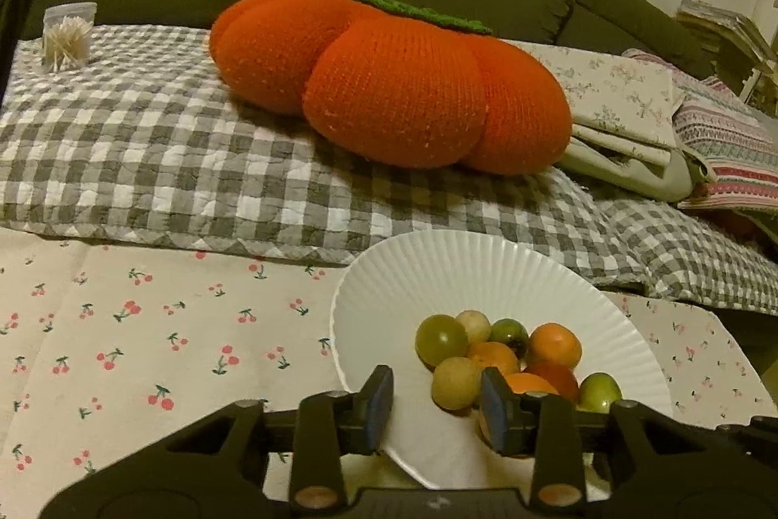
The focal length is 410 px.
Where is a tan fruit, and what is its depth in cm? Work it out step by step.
Position in the image: (456, 382)
Opposite edges: (451, 412), (460, 357)
Apparent size = √((460 − 451)² + (412 − 357)²) = 56 px
Physical size ≈ 2.9 cm
Depth = focal length × physical size ÷ apparent size = 410 × 2.9 ÷ 56 = 21.2 cm
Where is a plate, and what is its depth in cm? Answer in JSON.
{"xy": [498, 267], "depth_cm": 29.6}
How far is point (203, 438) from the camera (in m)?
0.076
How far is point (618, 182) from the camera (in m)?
0.523
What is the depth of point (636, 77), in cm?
54.3
